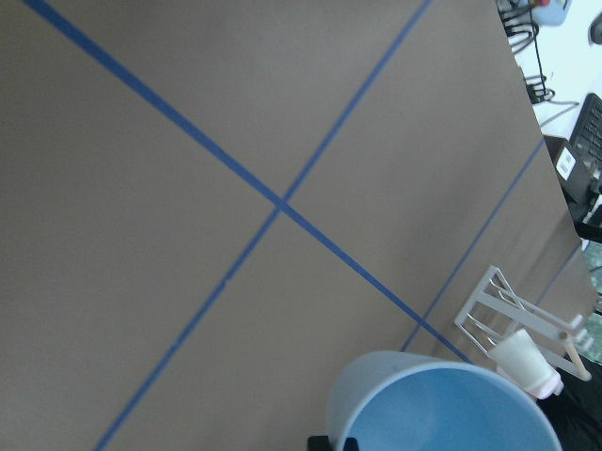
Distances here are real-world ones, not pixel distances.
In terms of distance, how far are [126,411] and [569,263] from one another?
104.2 centimetres

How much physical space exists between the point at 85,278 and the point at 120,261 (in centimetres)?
3.2

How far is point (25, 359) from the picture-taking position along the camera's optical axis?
0.371m

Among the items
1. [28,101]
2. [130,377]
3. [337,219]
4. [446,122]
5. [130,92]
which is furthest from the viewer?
[446,122]

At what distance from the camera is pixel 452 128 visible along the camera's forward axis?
620mm

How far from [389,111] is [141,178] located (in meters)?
0.307

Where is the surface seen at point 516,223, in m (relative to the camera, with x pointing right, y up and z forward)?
(0.408, 0.009, 0.828)

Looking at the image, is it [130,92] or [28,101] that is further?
[130,92]

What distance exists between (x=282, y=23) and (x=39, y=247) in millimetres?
291

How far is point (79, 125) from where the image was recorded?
0.339m

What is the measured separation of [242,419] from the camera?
0.555m

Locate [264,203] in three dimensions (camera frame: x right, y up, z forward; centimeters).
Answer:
(-3.9, 2.6, 46.7)

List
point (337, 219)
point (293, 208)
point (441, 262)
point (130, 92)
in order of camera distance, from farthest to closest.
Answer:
point (441, 262)
point (337, 219)
point (293, 208)
point (130, 92)

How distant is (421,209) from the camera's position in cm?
63.8

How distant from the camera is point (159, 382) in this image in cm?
46.0

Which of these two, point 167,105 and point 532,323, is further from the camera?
point 532,323

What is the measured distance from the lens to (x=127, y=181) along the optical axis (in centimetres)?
37.4

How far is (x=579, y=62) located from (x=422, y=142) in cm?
66.7

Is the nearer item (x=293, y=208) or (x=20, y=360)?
(x=20, y=360)

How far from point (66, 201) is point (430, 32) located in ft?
1.468

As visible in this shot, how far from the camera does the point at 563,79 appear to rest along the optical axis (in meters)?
0.969

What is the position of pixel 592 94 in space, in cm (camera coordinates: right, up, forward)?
(70.3, 32.4, 105.2)

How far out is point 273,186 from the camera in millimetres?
467
